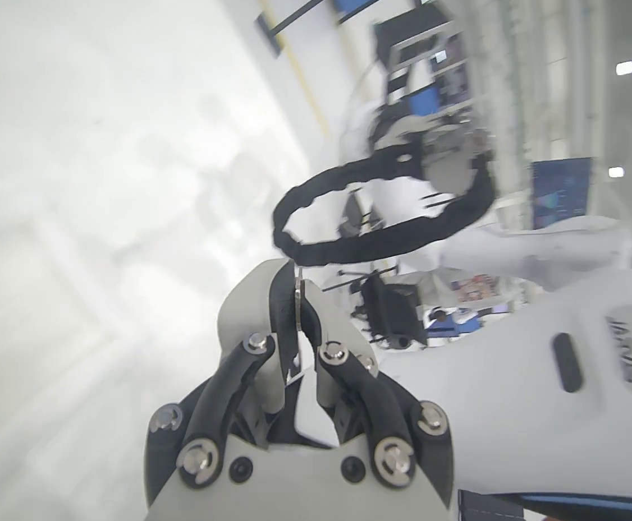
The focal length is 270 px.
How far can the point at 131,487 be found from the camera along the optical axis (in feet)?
0.755

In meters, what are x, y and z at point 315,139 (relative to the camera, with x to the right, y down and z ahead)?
(-0.009, -1.216, 2.766)

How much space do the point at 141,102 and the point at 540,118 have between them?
6.590 m

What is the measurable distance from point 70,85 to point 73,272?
0.205 m

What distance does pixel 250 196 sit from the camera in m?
0.489

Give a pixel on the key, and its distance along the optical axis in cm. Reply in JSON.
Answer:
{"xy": [300, 298], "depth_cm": 11.5}

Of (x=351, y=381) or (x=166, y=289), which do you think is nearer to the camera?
(x=351, y=381)

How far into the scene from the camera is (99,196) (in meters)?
0.267

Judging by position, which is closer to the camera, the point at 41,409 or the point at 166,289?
the point at 41,409

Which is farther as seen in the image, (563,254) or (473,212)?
(563,254)

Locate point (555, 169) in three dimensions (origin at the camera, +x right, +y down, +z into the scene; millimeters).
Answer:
(3610, -1380, 4110)

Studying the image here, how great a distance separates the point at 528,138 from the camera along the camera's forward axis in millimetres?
5057

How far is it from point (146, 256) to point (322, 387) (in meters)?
0.296

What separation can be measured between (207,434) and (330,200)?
108.59 inches

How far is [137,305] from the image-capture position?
0.912 feet

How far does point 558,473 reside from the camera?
0.768 ft

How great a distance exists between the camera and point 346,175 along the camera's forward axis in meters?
0.257

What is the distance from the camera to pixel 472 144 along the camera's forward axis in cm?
22.2
